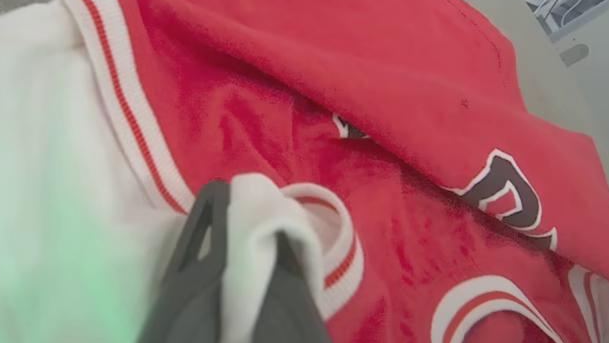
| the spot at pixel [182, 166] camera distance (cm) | 11.9 |
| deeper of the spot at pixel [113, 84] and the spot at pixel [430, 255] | spot at pixel [430, 255] |
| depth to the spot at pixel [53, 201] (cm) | 9.6 |
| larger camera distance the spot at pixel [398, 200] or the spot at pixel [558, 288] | spot at pixel [558, 288] |
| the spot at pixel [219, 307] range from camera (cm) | 7.2 |
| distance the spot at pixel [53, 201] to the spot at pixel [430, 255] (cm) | 13.7 |
